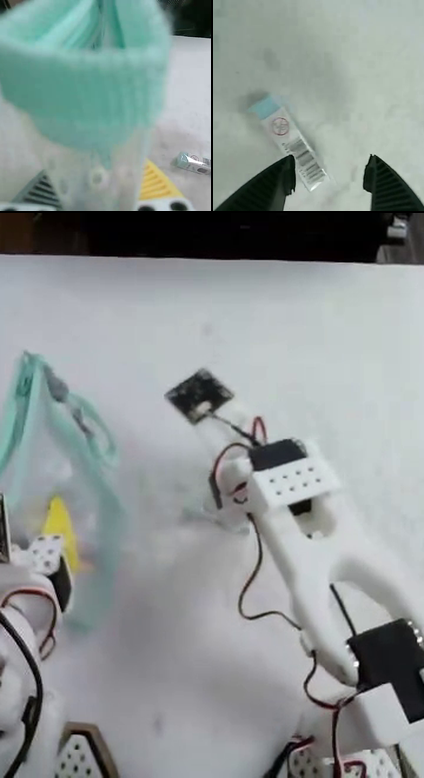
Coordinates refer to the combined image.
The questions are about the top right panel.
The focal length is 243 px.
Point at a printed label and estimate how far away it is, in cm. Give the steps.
Position in the image: (289, 143)
Endpoints: (271, 114), (319, 184)
Span in pixels = √((319 - 271)² + (184 - 114)²) = 85 px
Physical span ≈ 5.8 cm
Depth = focal length × physical span / span in pixels = 243 × 5.8 / 85 = 16.6 cm
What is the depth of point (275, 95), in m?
0.163
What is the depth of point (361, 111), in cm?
16.9
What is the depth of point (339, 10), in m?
0.156
